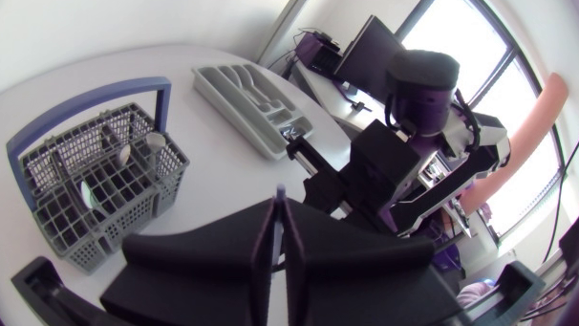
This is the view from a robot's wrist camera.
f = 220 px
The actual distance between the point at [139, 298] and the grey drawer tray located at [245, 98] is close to 0.60 m.
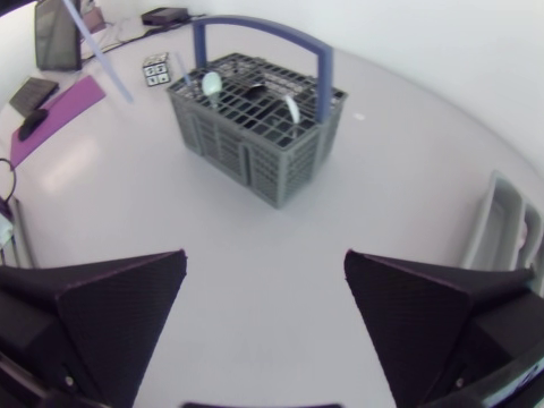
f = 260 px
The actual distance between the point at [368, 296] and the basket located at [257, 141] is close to 0.21 m.
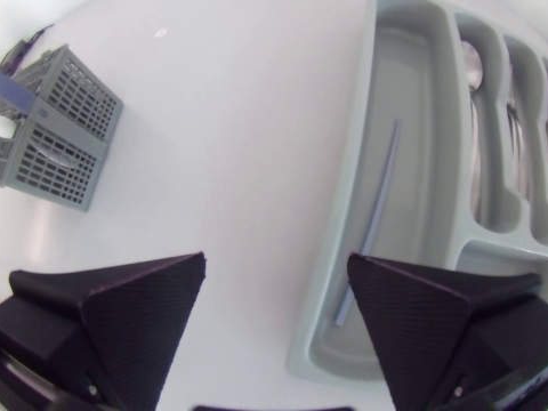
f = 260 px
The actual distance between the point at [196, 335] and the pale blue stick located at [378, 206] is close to 0.18 m.
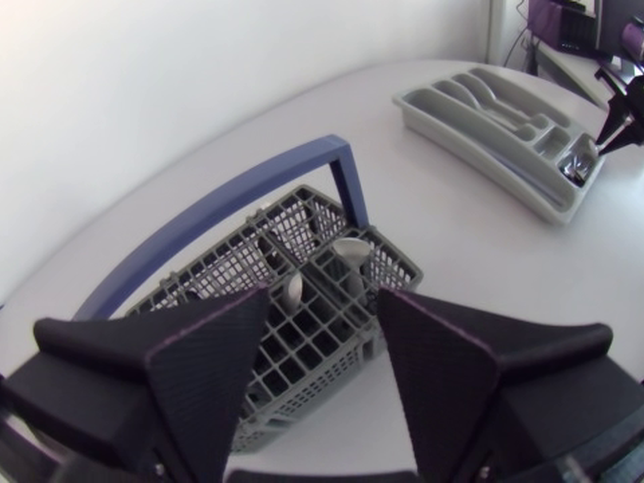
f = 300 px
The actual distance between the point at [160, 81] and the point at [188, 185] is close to 0.22 m.
